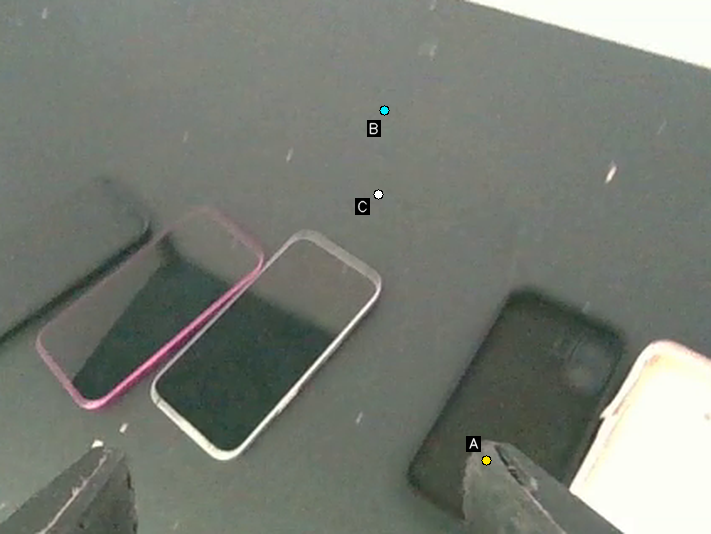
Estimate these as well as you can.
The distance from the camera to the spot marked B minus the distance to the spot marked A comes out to 422 mm.
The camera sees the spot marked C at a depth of 470 mm.
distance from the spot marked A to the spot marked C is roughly 386 mm
